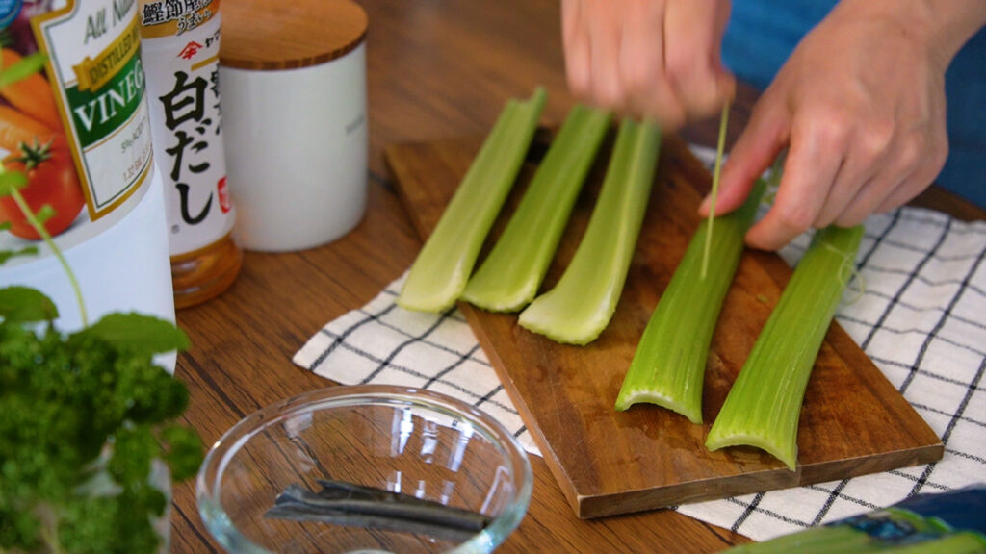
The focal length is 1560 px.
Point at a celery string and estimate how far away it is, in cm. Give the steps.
Position in the image: (715, 186)
Opposite edges: (702, 278), (726, 103)
Size in the image = √((726 − 702)² + (278 − 103)²) = 177 px
Real size ≈ 8.7 cm
Depth = focal length × real size / size in the image = 1560 × 8.7 / 177 = 76.7 cm
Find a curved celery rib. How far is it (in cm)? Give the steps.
Position in the image: (788, 352)
Opposite edges: (746, 442), (843, 230)
Size in the image = √((843 − 746)² + (442 − 230)²) = 233 px
Real size ≈ 10.6 cm
Depth = focal length × real size / size in the image = 1560 × 10.6 / 233 = 71.0 cm
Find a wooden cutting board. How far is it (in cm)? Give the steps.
Position in the image: (599, 367)
Opposite edges: (385, 155), (926, 463)
Size in the image = √((926 − 385)² + (463 − 155)²) = 623 px
Real size ≈ 27.8 cm
Depth = focal length × real size / size in the image = 1560 × 27.8 / 623 = 69.6 cm
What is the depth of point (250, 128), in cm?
74.6
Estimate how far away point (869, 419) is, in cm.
69.1
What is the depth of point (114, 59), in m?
0.568
